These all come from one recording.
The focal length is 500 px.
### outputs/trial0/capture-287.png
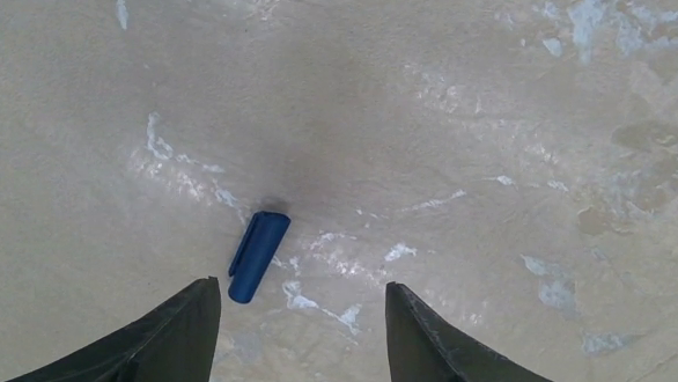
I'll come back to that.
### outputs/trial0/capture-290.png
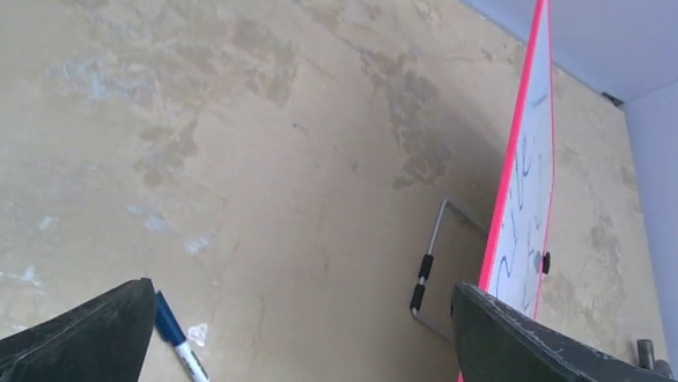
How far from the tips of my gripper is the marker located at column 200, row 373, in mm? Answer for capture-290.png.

251 mm

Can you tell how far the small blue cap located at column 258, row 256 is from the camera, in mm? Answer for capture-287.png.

200 mm

